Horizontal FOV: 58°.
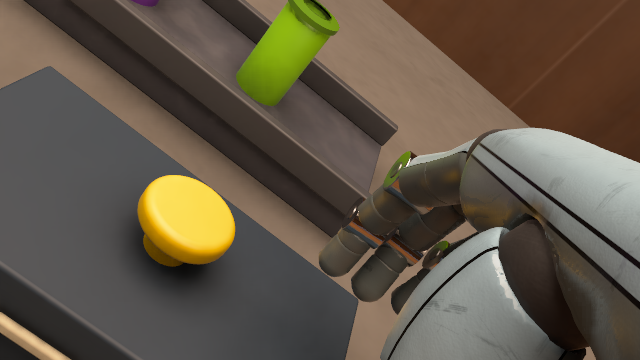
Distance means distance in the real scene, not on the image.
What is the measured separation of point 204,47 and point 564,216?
392mm

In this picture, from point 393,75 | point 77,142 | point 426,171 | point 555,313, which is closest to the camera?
point 555,313

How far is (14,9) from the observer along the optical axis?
14.86 inches

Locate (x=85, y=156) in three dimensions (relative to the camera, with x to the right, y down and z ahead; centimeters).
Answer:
(-10.5, -1.1, 25.7)

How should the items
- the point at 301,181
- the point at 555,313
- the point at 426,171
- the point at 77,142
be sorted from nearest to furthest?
the point at 555,313, the point at 426,171, the point at 77,142, the point at 301,181

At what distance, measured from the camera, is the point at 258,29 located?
504mm

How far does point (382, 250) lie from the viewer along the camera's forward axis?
0.24 metres

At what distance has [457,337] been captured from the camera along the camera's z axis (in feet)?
0.34

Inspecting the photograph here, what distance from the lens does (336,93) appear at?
516mm

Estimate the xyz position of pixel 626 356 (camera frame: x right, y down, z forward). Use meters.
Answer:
(0.037, 0.021, 0.070)

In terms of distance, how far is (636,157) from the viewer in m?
2.18

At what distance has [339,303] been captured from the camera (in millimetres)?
299

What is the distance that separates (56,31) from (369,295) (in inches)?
11.38

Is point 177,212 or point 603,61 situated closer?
point 177,212

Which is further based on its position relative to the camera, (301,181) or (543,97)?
(543,97)

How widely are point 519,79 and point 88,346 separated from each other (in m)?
2.14

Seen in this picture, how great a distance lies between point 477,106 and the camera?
0.95 meters

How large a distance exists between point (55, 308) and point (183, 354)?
0.162 feet

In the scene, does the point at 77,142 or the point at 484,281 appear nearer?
the point at 484,281

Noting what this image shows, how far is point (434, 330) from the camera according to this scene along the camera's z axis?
0.348 ft

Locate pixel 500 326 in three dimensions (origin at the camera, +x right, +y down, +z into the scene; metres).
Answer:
(0.031, 0.025, 0.100)

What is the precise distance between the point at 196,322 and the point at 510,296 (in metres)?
0.16

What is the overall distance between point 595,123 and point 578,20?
0.40 metres
